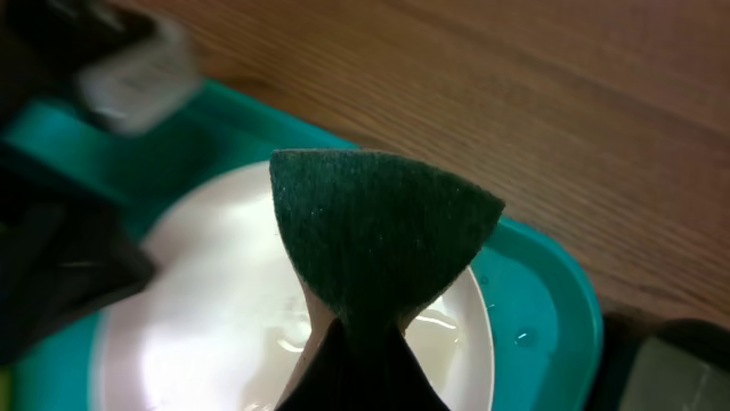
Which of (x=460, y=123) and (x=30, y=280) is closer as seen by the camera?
(x=30, y=280)

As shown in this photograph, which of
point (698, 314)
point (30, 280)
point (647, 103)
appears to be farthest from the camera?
point (647, 103)

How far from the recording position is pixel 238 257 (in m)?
0.199

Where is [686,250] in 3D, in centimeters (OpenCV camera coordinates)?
(16.9, 2.4, 19.1)

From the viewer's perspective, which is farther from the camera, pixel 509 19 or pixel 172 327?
pixel 509 19

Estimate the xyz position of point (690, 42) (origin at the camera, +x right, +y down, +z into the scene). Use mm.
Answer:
(192, -94, 214)

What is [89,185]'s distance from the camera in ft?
0.710

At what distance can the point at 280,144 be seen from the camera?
0.216m

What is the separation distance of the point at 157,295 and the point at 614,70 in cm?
28.6

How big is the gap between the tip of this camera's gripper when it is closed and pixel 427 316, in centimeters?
10.1

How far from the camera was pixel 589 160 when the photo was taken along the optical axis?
204 millimetres

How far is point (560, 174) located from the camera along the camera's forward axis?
0.203 m

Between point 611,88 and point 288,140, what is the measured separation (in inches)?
7.44

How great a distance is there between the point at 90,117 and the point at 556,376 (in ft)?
0.727

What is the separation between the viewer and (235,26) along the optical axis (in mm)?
234

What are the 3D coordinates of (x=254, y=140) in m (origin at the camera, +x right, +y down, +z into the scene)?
(-0.063, -0.037, 0.217)

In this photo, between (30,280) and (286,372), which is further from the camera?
(286,372)

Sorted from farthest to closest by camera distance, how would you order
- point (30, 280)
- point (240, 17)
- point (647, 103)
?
point (240, 17), point (647, 103), point (30, 280)

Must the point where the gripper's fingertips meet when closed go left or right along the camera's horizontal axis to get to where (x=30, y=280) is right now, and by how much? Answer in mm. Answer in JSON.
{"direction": "left", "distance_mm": 109}

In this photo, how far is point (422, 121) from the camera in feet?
0.702

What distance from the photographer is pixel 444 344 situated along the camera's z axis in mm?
185

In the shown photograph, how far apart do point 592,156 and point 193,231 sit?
0.223 meters

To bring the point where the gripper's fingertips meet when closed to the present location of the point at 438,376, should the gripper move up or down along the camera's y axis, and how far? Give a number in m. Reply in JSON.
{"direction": "down", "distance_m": 0.050}

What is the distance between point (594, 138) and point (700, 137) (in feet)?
0.186

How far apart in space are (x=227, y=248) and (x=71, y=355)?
100 mm

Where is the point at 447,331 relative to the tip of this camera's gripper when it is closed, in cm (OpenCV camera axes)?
(4.3, 2.9, 9.1)

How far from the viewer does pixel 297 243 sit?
8.4cm
